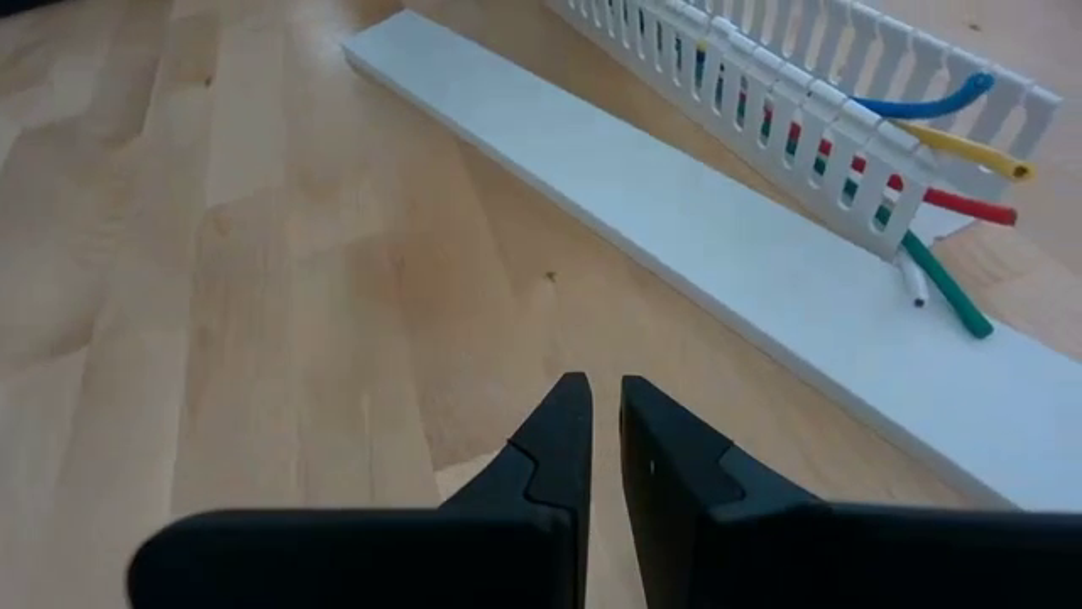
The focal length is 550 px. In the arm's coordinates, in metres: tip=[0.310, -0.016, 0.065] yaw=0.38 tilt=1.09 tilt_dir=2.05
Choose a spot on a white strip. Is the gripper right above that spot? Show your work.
White strip: at (974, 400)
Spot straight below the gripper: (618, 519)
Offset right in the image ~ 0.101 m
Offset up in the image ~ 0.024 m
Image right, in the arm's axes = (cos(yaw), sin(yaw)) = (cos(0.38), sin(0.38)) = (0.929, 0.371)
Image up, in the arm's axes = (-sin(yaw), cos(yaw)) = (-0.371, 0.929)
Move = offset right * image right + offset up * image up = 0.101 * (0.929, 0.371) + 0.024 * (-0.371, 0.929) = (0.085, 0.060) m
Target = tip + move = (0.310, -0.016) + (0.085, 0.060) = (0.395, 0.044) m
Length of the move = sqrt(0.085**2 + 0.060**2) = 0.104 m
Lined up (within 0.02 m)? 0.104 >= 0.02, so no
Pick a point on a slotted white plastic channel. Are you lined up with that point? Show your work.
Slotted white plastic channel: at (780, 61)
Spot straight below the gripper: (618, 519)
Offset right in the image ~ 0.076 m
Offset up in the image ~ 0.148 m
Image right, in the arm's axes = (cos(yaw), sin(yaw)) = (cos(0.38), sin(0.38)) = (0.929, 0.371)
Image up, in the arm's axes = (-sin(yaw), cos(yaw)) = (-0.371, 0.929)
Move = offset right * image right + offset up * image up = 0.076 * (0.929, 0.371) + 0.148 * (-0.371, 0.929) = (0.016, 0.166) m
Target = tip + move = (0.310, -0.016) + (0.016, 0.166) = (0.326, 0.150) m
Length of the move = sqrt(0.016**2 + 0.166**2) = 0.167 m
Lined up (within 0.02 m)? 0.167 >= 0.02, so no
